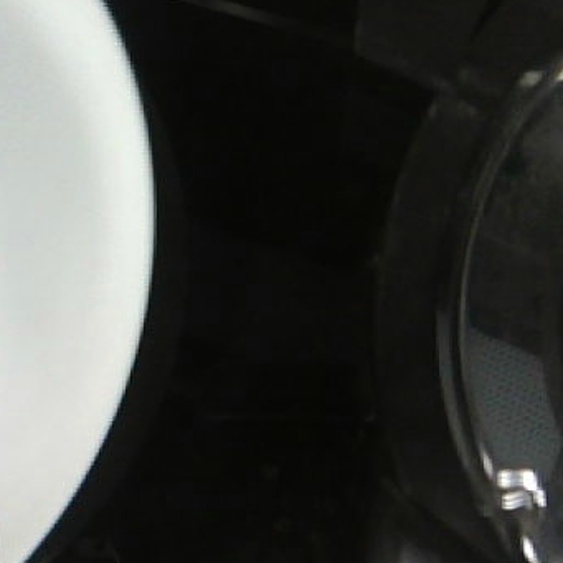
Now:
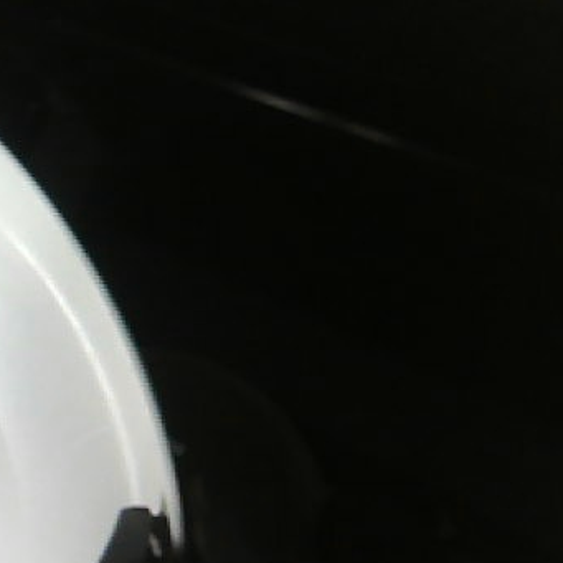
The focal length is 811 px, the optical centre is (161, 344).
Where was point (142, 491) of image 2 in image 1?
moved
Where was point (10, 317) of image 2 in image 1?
out of view
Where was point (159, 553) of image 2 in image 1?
on the gripper
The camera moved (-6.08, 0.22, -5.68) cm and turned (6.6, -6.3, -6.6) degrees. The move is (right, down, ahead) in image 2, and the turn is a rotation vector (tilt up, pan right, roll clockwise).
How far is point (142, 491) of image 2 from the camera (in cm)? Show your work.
Match in image 1: it moved, so can't triangulate
Estimated depth ≈ 12.0 cm
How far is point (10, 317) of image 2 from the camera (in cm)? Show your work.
Match in image 1: out of view, so can't triangulate
Estimated depth ≈ 12.7 cm
